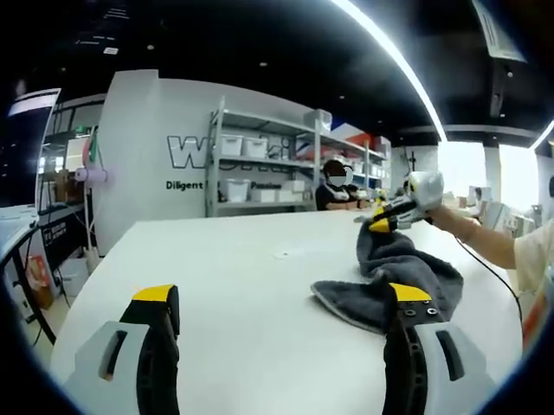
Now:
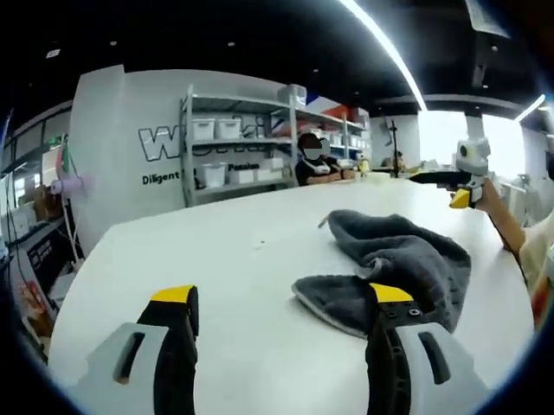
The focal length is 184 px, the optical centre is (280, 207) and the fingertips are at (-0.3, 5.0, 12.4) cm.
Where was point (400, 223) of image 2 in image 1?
[404, 246]
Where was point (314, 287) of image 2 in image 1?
[331, 289]
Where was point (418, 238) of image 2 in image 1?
[417, 258]
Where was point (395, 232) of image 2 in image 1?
[398, 252]
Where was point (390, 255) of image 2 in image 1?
[391, 268]
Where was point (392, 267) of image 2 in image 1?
[392, 278]
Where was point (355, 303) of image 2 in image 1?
[365, 306]
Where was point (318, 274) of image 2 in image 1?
[332, 280]
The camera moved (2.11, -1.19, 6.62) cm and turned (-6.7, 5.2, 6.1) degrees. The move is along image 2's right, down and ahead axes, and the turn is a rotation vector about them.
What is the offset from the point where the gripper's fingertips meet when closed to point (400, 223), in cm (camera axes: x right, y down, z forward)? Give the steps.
Match in image 1: (404, 246)
Lens distortion: too large to triangulate
Depth ≈ 25.2 cm
Right of the camera ≈ 19.5 cm
Down from the camera ≈ 2.7 cm
From the fingertips = (right, down, depth) − fingertips = (19.5, 2.7, 25.2) − (-0.3, 5.0, 12.4) = (19.8, -2.3, 12.8) cm
Would closing now pinch that exact spot? no
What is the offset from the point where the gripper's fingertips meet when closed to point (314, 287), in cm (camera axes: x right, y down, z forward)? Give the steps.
Match in image 1: (331, 289)
Lens distortion: too large to triangulate
Depth ≈ 20.9 cm
Right of the camera ≈ 4.3 cm
Down from the camera ≈ 9.9 cm
From the fingertips = (right, down, depth) − fingertips = (4.3, 9.9, 20.9) − (-0.3, 5.0, 12.4) = (4.6, 4.9, 8.5) cm
Would closing now pinch that exact spot? no
